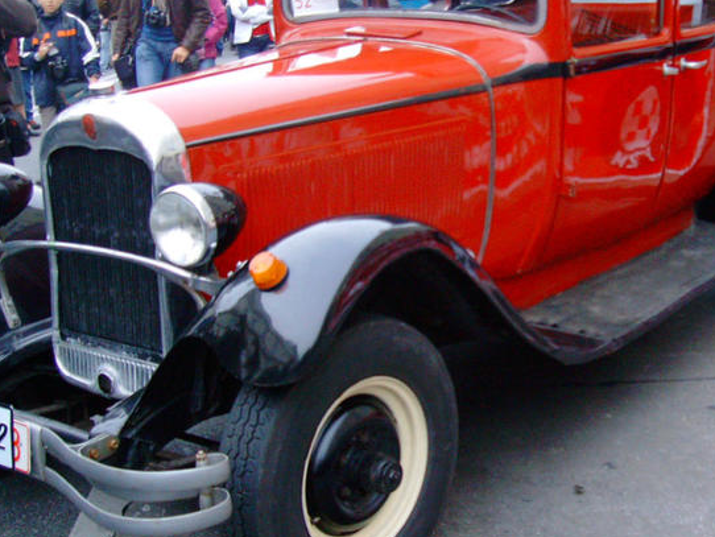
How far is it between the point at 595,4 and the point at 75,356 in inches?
86.0

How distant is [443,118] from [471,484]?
3.79ft

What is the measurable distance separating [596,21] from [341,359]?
72.5 inches

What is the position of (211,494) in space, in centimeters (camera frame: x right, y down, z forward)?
(-33, 52, 246)

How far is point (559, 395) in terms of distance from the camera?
13.1ft

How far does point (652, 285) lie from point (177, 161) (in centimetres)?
208

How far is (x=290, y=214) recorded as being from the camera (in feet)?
9.68

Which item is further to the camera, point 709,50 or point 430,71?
point 709,50

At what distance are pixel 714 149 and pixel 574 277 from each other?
3.08 ft

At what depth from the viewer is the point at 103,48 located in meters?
14.3

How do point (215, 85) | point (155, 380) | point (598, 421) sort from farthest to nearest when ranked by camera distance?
point (598, 421), point (215, 85), point (155, 380)

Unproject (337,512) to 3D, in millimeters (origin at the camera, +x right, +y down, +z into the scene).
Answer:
(-50, 610, 2661)

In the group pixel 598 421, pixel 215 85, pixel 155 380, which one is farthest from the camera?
pixel 598 421

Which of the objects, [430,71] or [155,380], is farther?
[430,71]

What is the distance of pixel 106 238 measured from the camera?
9.67 ft

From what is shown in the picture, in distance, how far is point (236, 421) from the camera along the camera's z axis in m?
2.49

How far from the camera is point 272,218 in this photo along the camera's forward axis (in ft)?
9.59

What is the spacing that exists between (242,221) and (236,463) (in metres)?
0.63

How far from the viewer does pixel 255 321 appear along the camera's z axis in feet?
7.95

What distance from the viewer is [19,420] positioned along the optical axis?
2.55 metres

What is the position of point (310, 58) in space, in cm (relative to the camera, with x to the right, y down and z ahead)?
(-15, -68, 346)

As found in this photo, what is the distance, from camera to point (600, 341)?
11.2 ft

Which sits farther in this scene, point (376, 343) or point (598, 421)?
point (598, 421)
